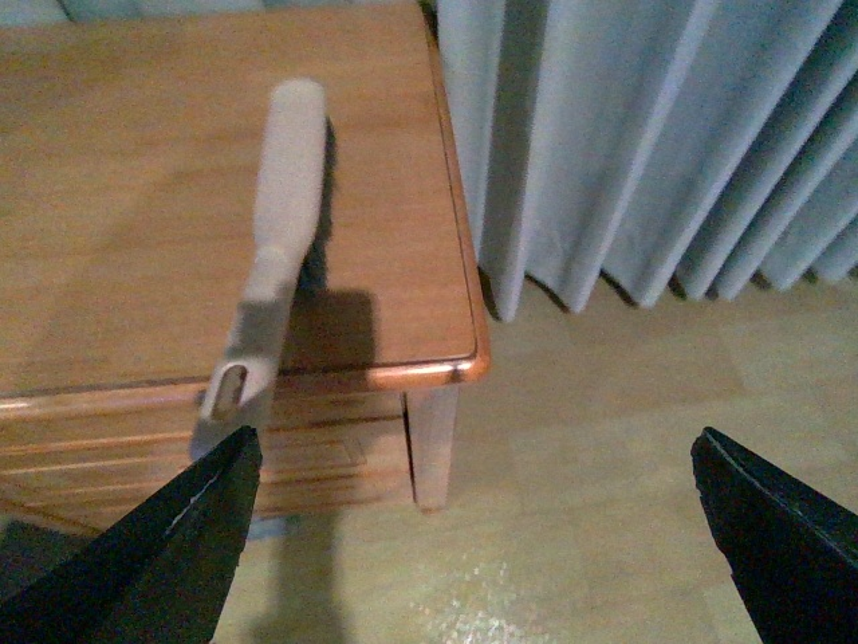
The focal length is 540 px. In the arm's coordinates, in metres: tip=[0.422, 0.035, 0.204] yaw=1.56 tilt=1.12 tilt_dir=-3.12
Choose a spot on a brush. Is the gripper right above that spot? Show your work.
Brush: at (275, 242)
Where the gripper would land: (467, 590)
Error right in the picture ≈ -0.098 m
Error up in the picture ≈ 0.159 m
Picture right, in the arm's axes = (cos(yaw), sin(yaw)) = (cos(1.56), sin(1.56)) = (0.011, 1.000)
Picture up, in the arm's axes = (-sin(yaw), cos(yaw)) = (-1.000, 0.011)
Move = error right × picture right + error up × picture up = -0.098 × (0.011, 1.000) + 0.159 × (-1.000, 0.011) = (-0.160, -0.096) m
Target = tip + move = (0.422, 0.035) + (-0.160, -0.096) = (0.262, -0.061) m
Distance to move = √((-0.160)² + (-0.096)²) = 0.187 m
Lined up (within 0.02 m)? 0.187 ≥ 0.02, so no
